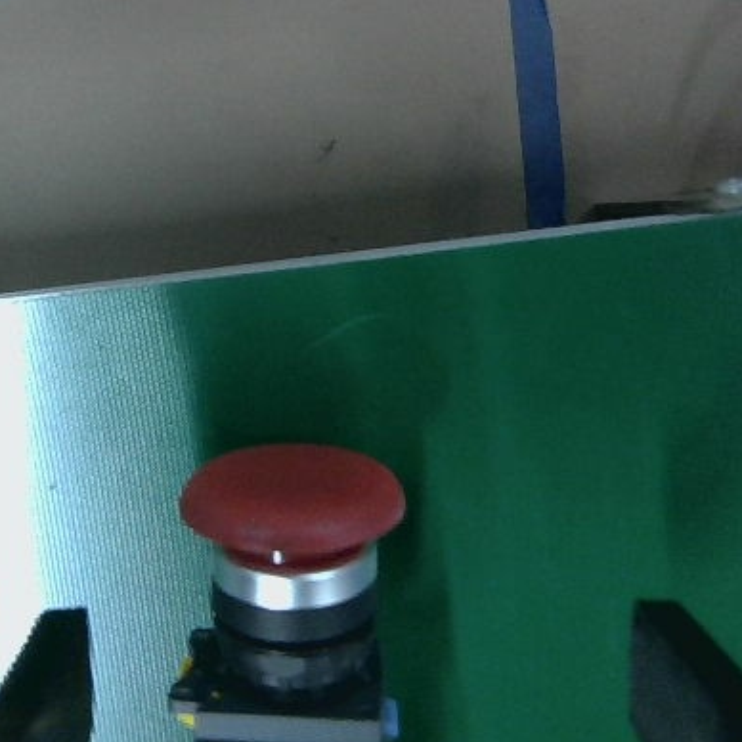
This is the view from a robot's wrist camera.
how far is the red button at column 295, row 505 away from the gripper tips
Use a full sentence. The Euclidean distance from the gripper fingertips to the red button at column 295, row 505 is 2.5 centimeters.
